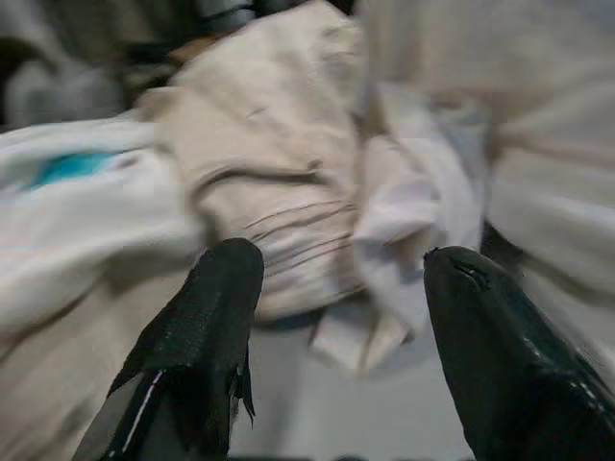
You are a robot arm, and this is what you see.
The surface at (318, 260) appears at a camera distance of 8.8 in.
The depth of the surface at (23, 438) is 5.9 in.
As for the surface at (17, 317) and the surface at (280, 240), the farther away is the surface at (280, 240).
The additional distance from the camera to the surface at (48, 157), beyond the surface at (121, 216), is 1.6 in.
